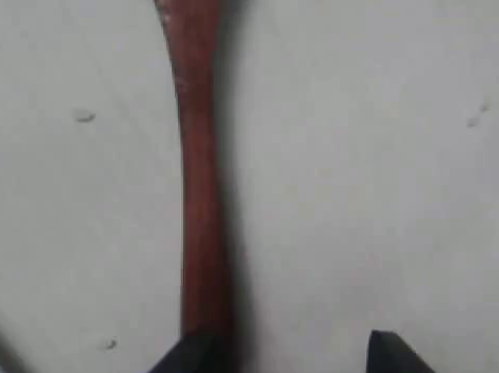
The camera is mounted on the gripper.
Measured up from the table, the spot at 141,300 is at 0.0 inches.
